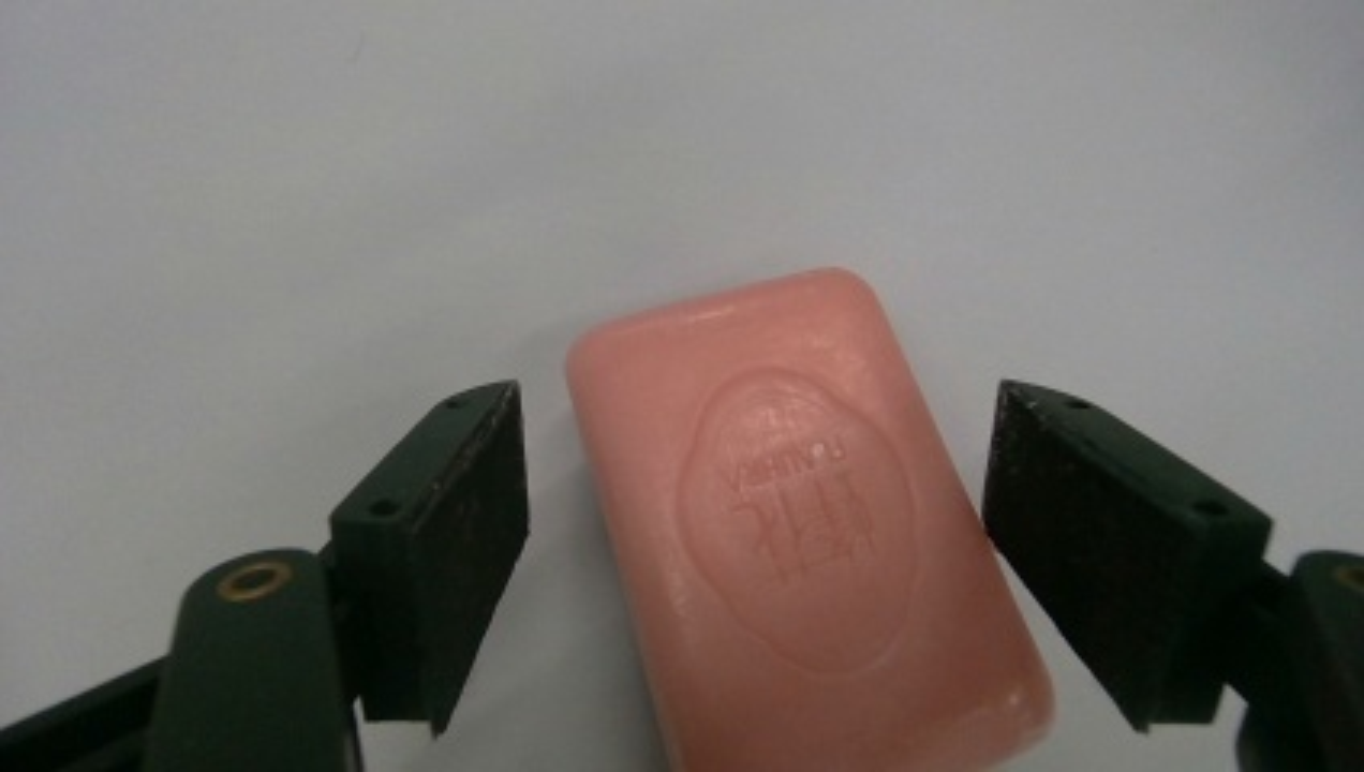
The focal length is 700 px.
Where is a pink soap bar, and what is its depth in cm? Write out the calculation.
Location: (834, 644)
Edges: (627, 589), (966, 498)
Apparent size = √((966 - 627)² + (589 - 498)²) = 351 px
Real size ≈ 5.0 cm
Depth = focal length · real size / apparent size = 700 · 5.0 / 351 = 10.0 cm
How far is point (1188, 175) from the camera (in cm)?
15.7
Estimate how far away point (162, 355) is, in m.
0.135
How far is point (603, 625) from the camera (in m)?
0.119
